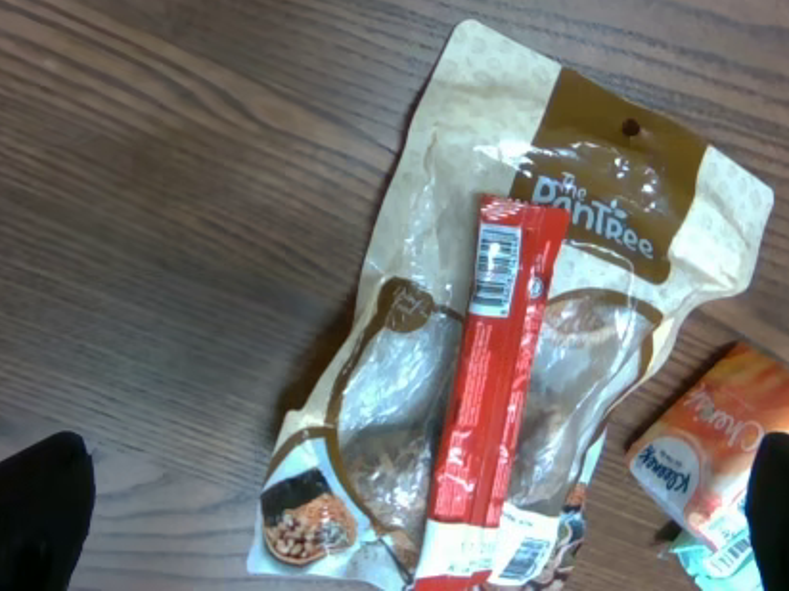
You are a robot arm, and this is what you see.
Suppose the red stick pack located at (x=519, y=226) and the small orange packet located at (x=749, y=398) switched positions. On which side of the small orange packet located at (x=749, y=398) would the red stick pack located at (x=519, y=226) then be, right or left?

right

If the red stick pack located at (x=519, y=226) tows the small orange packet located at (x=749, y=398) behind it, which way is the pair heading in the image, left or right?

left

